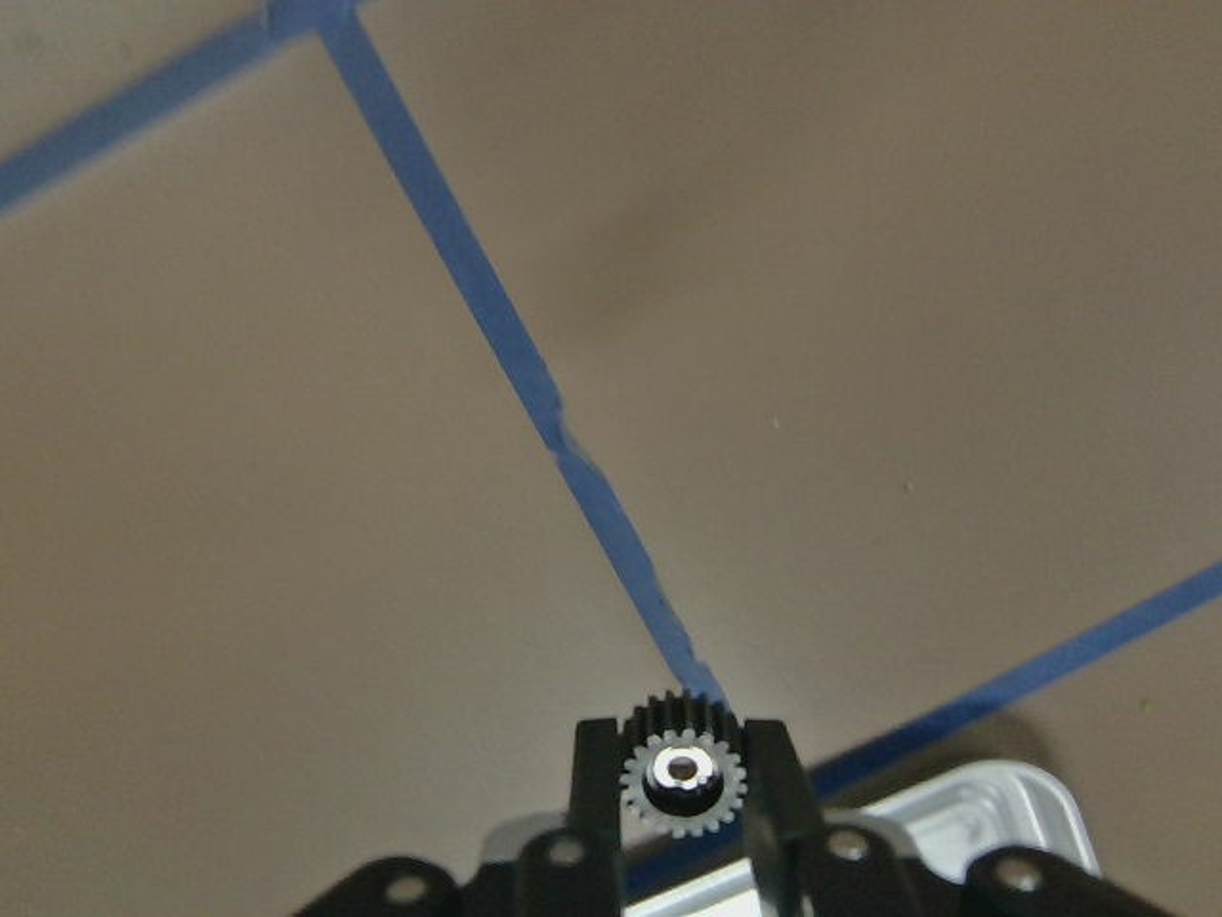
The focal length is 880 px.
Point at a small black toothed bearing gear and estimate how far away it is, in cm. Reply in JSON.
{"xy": [684, 774], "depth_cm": 15.3}
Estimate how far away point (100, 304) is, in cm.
21.4
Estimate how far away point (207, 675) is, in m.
0.240
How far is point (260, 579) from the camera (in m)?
0.234
